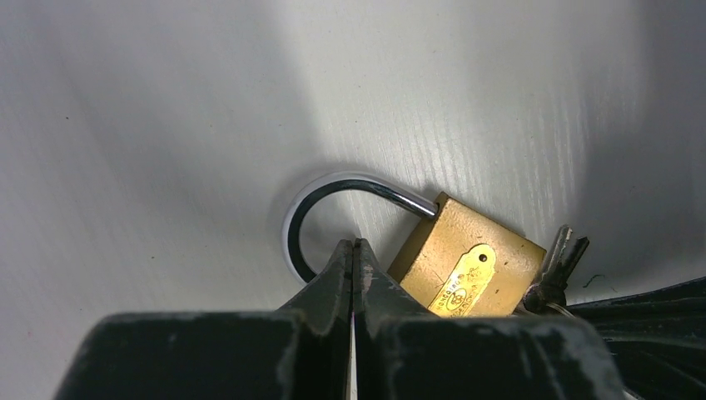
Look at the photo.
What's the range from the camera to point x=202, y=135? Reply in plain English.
Roughly 13.3 centimetres from the viewpoint.
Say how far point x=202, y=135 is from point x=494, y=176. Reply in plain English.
They're about 11.5 centimetres apart.
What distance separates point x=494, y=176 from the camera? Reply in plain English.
14.7 centimetres.
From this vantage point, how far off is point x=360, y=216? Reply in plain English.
Looks like 14.7 centimetres.
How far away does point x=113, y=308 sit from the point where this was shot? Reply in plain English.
Maybe 14.8 centimetres.
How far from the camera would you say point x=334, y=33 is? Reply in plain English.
Estimated at 12.8 centimetres.
